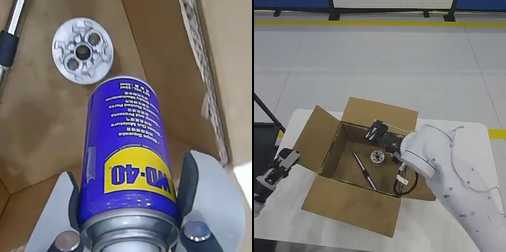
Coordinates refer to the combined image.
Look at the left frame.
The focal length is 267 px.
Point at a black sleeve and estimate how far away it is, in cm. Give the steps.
Position in the image: (11, 40)
Edges: (1, 65), (10, 33)
Size in the image = √((10 - 1)² + (65 - 33)²) = 33 px
Actual size ≈ 3.5 cm
Distance = focal length × actual size / size in the image = 267 × 3.5 / 33 = 28.3 cm
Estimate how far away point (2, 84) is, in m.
0.292
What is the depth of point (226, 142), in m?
0.219
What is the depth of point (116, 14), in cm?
29.9
